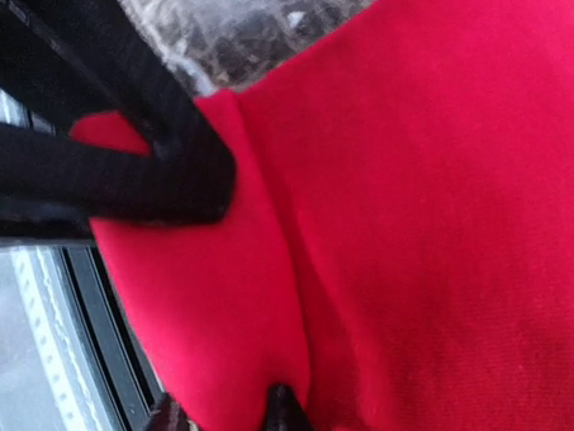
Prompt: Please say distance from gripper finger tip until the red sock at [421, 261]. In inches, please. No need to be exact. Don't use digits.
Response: Two inches

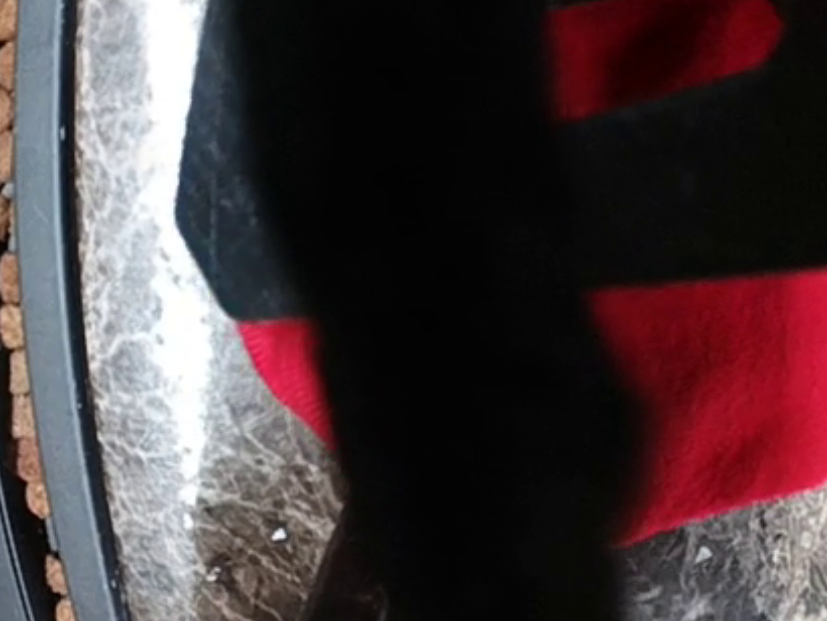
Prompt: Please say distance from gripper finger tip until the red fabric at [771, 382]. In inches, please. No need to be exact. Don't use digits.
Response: Two inches

